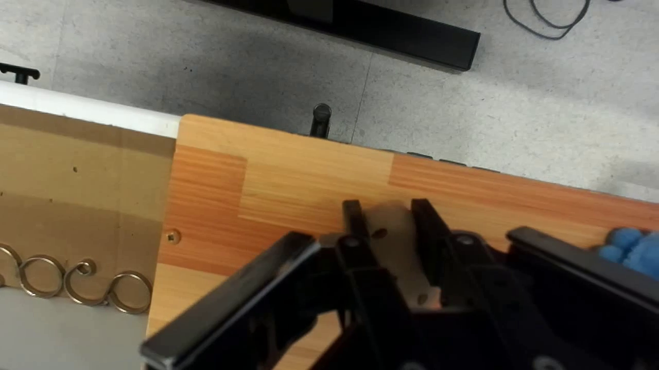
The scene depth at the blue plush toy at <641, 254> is 17 cm.
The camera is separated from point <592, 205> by 18 cm.
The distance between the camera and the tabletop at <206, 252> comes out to 19 cm.
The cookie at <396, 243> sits 17 cm from the camera.
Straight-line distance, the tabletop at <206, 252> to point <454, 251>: 13 cm.
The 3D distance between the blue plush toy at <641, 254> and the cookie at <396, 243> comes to 11 cm.
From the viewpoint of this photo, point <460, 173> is 18 cm away.
